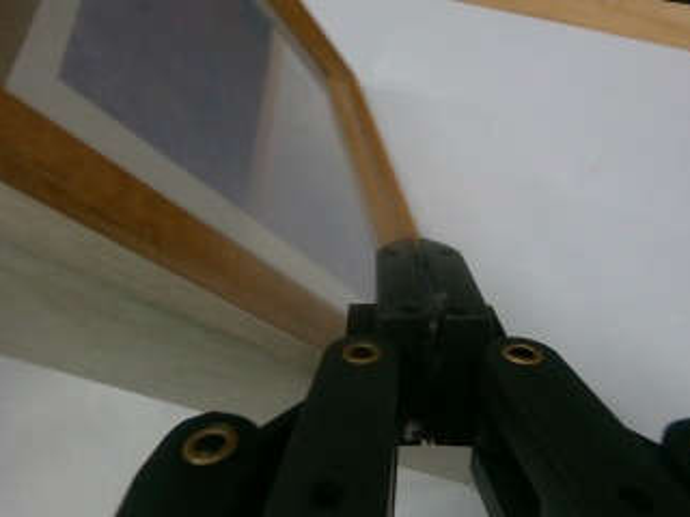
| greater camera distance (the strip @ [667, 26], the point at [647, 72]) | the strip @ [667, 26] |
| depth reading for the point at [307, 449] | 55 millimeters |
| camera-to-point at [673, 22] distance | 330 millimeters |
